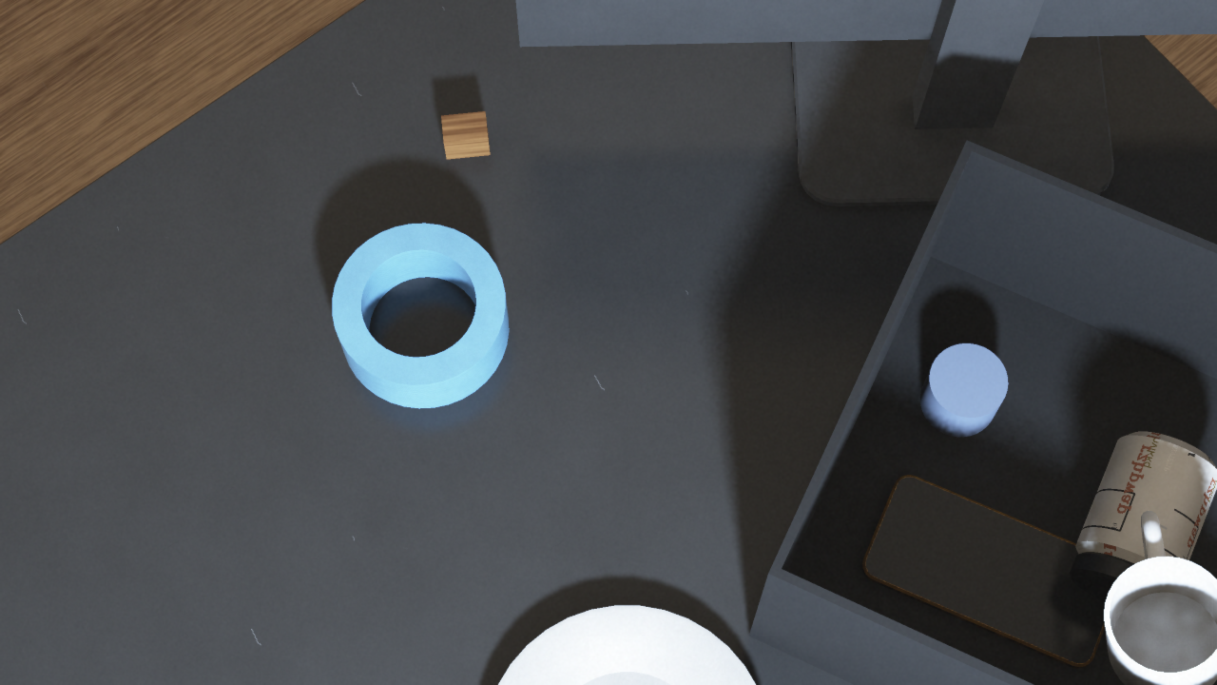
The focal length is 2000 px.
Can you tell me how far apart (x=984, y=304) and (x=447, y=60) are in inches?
16.44

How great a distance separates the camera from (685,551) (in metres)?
1.312

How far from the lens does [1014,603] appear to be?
128.8cm

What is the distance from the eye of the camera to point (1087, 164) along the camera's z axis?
139.7 cm

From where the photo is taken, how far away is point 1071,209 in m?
1.233

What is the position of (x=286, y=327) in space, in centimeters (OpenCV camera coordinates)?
(-21.9, -1.0, 136.6)

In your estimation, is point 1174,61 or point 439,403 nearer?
point 439,403

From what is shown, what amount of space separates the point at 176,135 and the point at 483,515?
35.6 cm

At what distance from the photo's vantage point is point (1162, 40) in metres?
2.190

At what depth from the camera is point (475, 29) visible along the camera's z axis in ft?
4.741

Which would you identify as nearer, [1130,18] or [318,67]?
[1130,18]

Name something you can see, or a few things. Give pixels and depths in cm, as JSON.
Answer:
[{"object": "block", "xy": [465, 135], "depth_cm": 138.5}, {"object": "phone", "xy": [984, 571], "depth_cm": 129.5}]

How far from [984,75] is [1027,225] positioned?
0.118 m

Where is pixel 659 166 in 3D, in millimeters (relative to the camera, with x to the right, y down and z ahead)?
(36, -124, 1407)

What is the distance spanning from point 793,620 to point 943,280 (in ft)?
0.969

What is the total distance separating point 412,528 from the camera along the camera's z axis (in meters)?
1.317

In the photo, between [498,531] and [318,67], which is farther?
[318,67]

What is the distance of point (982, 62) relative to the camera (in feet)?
4.314
